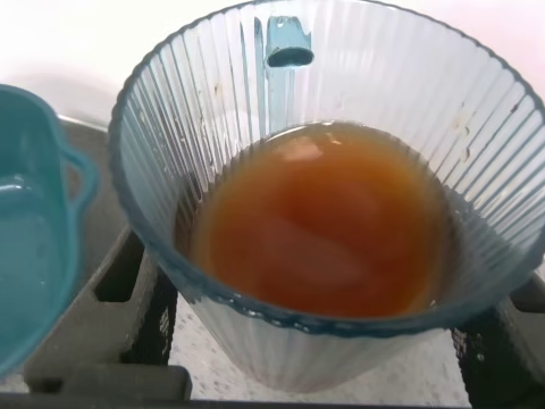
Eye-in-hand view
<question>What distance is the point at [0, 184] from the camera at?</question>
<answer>301mm</answer>
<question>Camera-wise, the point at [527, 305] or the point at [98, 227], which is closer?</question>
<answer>the point at [527, 305]</answer>
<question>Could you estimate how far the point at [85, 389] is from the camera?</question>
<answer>60mm</answer>
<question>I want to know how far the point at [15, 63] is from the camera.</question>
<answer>318mm</answer>
